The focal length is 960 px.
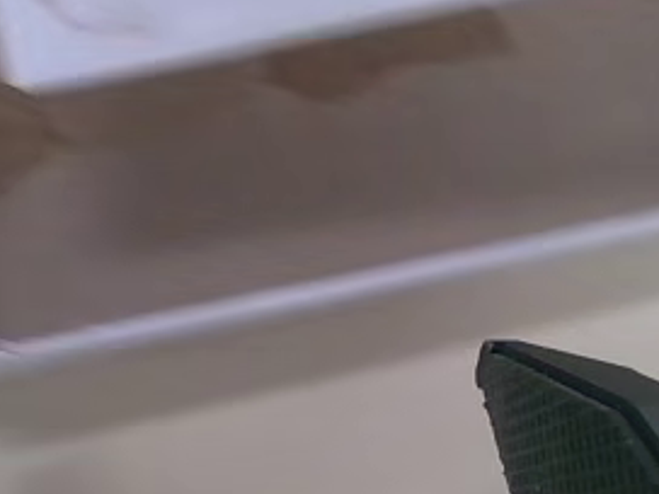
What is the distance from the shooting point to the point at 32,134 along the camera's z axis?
5.51 inches

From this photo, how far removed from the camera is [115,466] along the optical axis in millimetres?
131

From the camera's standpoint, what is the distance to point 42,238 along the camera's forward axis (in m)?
0.136

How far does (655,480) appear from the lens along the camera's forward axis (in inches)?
2.93

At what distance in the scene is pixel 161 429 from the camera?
13.5 cm

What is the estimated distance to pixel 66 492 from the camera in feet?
0.418

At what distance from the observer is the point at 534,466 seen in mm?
95

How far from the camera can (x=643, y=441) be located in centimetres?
7.9
